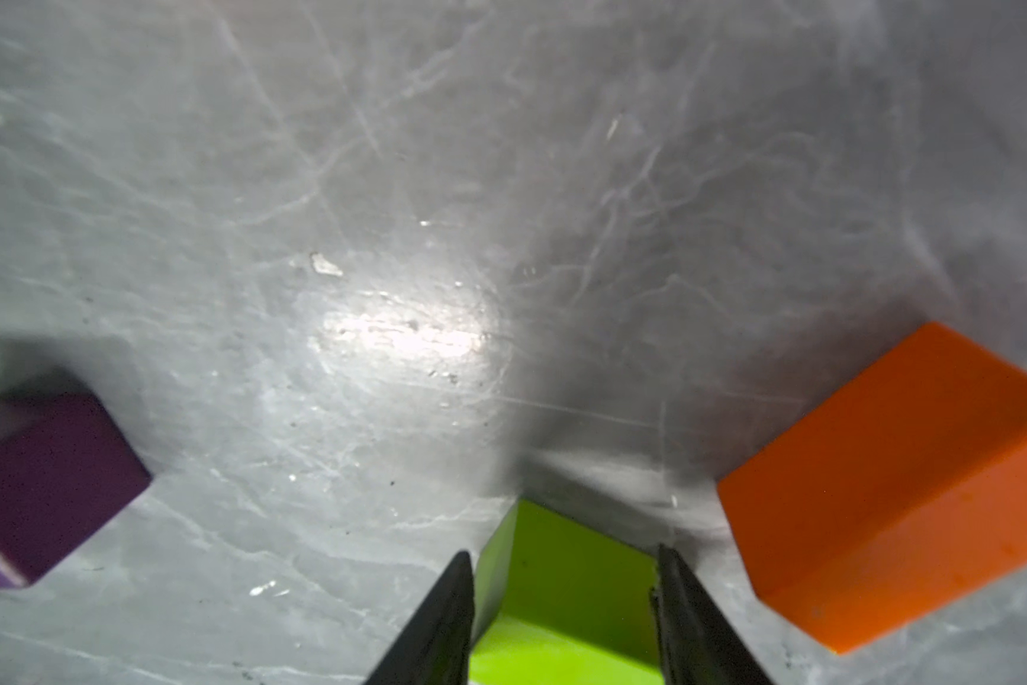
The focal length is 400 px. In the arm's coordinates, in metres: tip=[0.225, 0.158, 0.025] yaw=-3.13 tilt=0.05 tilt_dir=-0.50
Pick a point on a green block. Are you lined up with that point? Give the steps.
Green block: at (566, 649)
Where the gripper would land: (549, 576)
Gap right in the image: about 0.005 m
Gap up in the image: about -0.009 m
Image right, in the arm's axes = (cos(yaw), sin(yaw)) = (cos(-3.13), sin(-3.13)) = (-1.000, -0.012)
Image up, in the arm's axes = (-sin(yaw), cos(yaw)) = (0.012, -1.000)
Move = gap right * image right + gap up * image up = 0.005 * (-1.000, -0.012) + (-0.009) * (0.012, -1.000) = (-0.005, 0.009) m
Target = tip + move = (0.225, 0.158) + (-0.005, 0.009) = (0.220, 0.167) m
Distance to move = sqrt((-0.005)^2 + 0.009^2) = 0.010 m
Lined up (within 0.02 m)? 0.010 < 0.02, so yes
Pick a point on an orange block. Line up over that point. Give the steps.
Orange block: at (937, 477)
Where the gripper would land: (549, 576)
Gap right in the image: about 0.067 m
Gap up in the image: about 0.038 m
Image right, in the arm's axes = (cos(yaw), sin(yaw)) = (cos(-3.13), sin(-3.13)) = (-1.000, -0.012)
Image up, in the arm's axes = (-sin(yaw), cos(yaw)) = (0.012, -1.000)
Move = gap right * image right + gap up * image up = 0.067 * (-1.000, -0.012) + 0.038 * (0.012, -1.000) = (-0.067, -0.039) m
Target = tip + move = (0.225, 0.158) + (-0.067, -0.039) = (0.158, 0.119) m
Distance to move = sqrt((-0.067)^2 + (-0.039)^2) = 0.078 m
Lined up before the move (within 0.02 m)? 0.078 >= 0.02, so no
